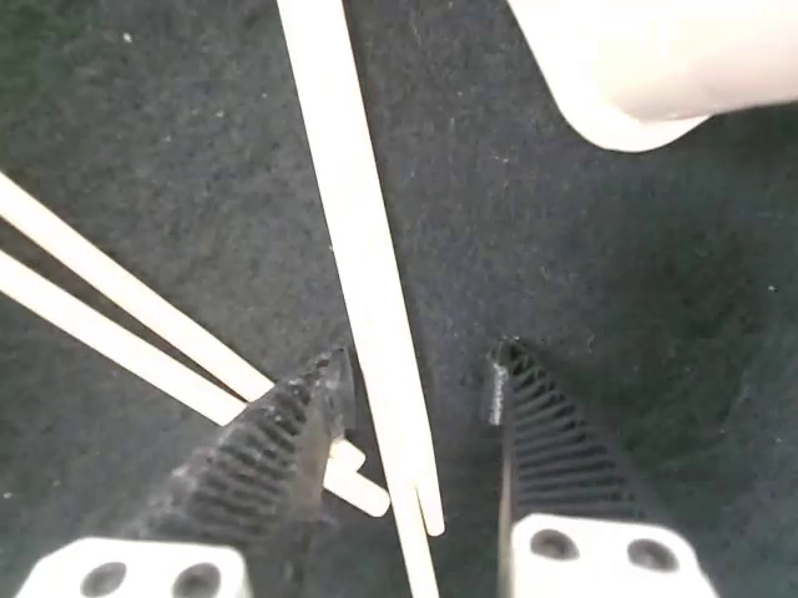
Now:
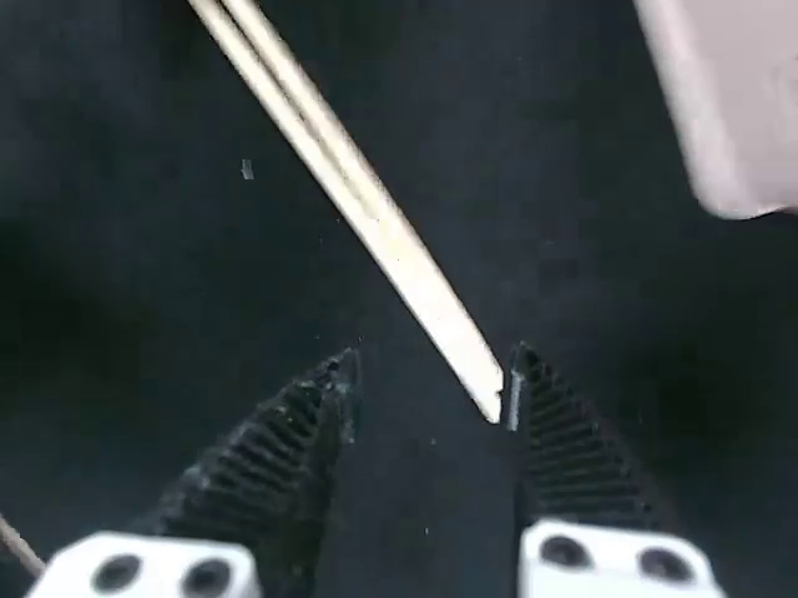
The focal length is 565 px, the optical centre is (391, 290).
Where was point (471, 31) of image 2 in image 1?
out of view
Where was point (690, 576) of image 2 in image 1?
on the gripper
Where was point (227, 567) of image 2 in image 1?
on the gripper
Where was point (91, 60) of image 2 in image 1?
out of view
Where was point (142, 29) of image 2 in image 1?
out of view
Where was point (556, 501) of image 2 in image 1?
on the gripper
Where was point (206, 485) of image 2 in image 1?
on the gripper
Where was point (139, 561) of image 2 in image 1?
on the gripper
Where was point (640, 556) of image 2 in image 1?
on the gripper
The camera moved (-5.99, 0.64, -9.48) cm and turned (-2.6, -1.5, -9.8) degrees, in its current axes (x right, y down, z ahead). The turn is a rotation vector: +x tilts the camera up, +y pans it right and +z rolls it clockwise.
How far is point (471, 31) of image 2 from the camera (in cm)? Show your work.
Match in image 1: out of view, so can't triangulate
Depth ~ 19.0 cm
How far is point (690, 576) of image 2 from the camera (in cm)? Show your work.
Match in image 1: it moves with the camera, so can't triangulate
Depth ~ 7.1 cm
